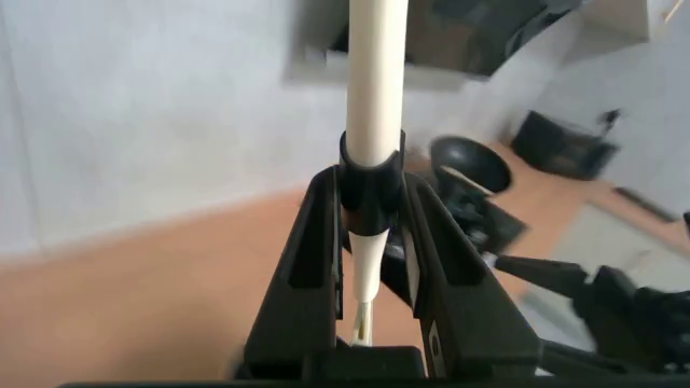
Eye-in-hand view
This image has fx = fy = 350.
Which is at a greater distance from the camera, point (550, 162) or point (179, 215)?
Comparing point (550, 162) with point (179, 215), the object at greater depth is point (550, 162).
Please estimate how far point (196, 139) lies from point (187, 332). In millimetres, please.
The distance from point (196, 139) to point (187, 332) is 335 millimetres.
how far away is point (530, 176) from the camera in this shot
In millimetres, please.
Measured from the camera, point (530, 176) is 1469 millimetres away.
I'd like to know which is nearer the camera: point (560, 288) or point (196, 139).
Depth-wise, of point (560, 288) and point (196, 139), the nearer is point (560, 288).
